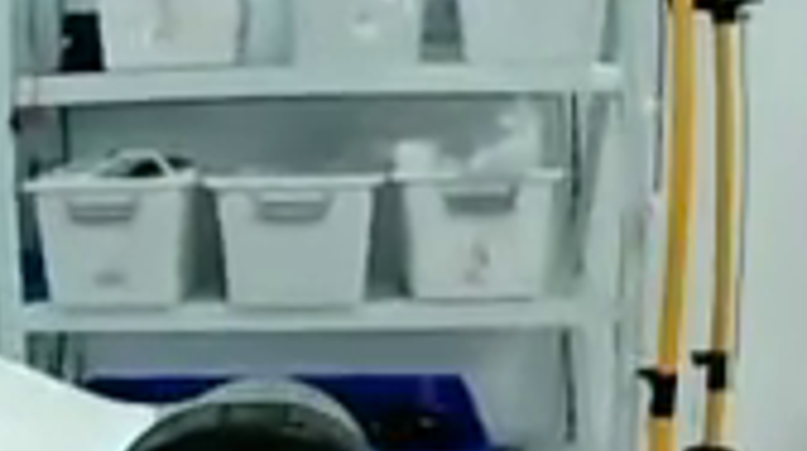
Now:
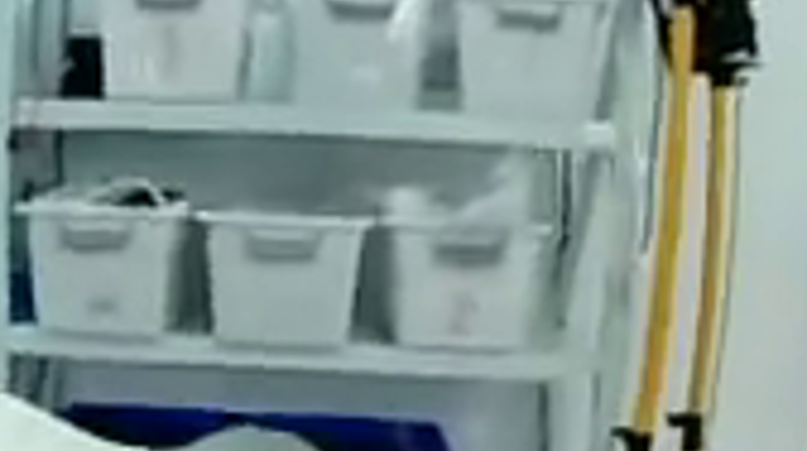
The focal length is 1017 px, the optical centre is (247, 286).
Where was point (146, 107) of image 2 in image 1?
[148, 78]
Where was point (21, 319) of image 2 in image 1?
[35, 297]
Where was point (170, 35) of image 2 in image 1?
[166, 4]
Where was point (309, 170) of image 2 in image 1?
[316, 130]
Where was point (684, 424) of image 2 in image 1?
[709, 362]
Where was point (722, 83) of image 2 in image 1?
[725, 19]
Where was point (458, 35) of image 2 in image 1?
out of view
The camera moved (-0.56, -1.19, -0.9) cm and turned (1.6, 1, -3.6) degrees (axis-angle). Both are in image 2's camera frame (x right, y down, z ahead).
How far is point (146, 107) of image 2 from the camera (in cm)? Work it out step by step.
In image 1: (148, 78)
Lens distortion: small
Without the rotation = (148, 78) rotated by (-1.6, -1, 3.6) degrees = (143, 101)
Disparity in y = 101 − 107 = -6 px, too small to triangulate
Estimated depth ≈ 177.4 cm
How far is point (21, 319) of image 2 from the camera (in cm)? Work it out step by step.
In image 1: (35, 297)
Lens distortion: small
Without the rotation = (35, 297) rotated by (-1.6, -1, 3.6) degrees = (15, 312)
Disparity in y = 312 − 319 = -7 px, too small to triangulate
Estimated depth ≈ 189.0 cm
